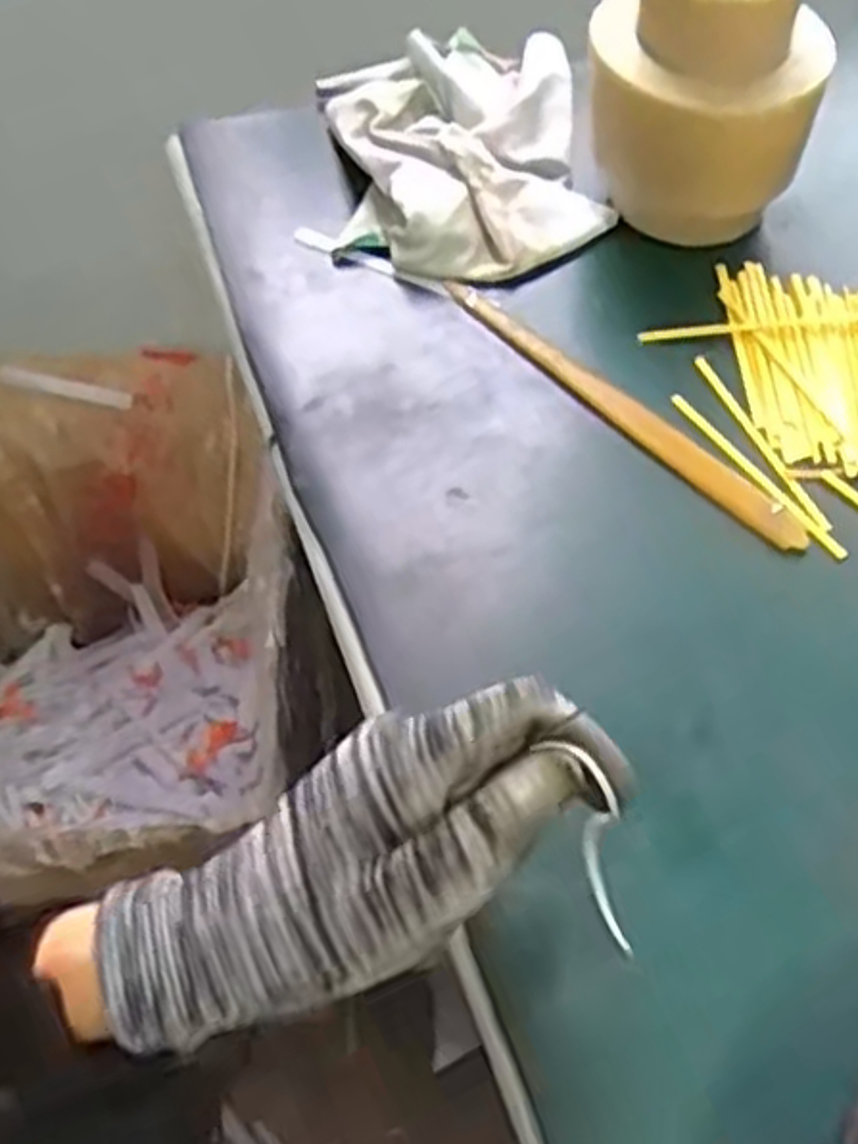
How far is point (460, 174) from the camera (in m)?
0.596
